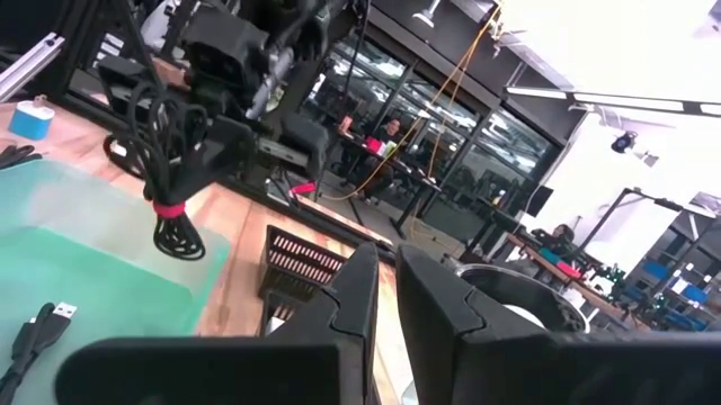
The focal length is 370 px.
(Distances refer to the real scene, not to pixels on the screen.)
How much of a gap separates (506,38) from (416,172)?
5.752 feet

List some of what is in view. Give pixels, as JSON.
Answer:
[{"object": "red tie", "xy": [169, 208]}]

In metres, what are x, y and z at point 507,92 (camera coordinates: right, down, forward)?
(1.684, -1.243, 4.158)

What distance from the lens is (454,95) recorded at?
13.449 ft

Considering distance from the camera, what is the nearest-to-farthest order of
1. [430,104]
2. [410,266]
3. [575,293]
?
1. [410,266]
2. [575,293]
3. [430,104]

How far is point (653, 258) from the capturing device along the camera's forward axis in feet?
10.963

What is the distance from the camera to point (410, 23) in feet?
12.728

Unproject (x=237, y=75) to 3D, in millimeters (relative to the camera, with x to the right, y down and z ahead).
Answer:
(-89, -92, 268)

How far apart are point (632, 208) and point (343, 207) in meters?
2.697

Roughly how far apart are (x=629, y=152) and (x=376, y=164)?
2.603 m

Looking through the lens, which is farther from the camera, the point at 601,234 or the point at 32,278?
the point at 601,234

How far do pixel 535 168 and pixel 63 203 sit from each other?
470.9 centimetres

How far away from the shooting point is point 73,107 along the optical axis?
1.976 ft

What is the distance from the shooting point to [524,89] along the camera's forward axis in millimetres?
4116

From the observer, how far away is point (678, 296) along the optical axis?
314.6cm

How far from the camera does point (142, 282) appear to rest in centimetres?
35.7

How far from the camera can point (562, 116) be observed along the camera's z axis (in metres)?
4.266

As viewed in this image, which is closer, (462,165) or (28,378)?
(28,378)
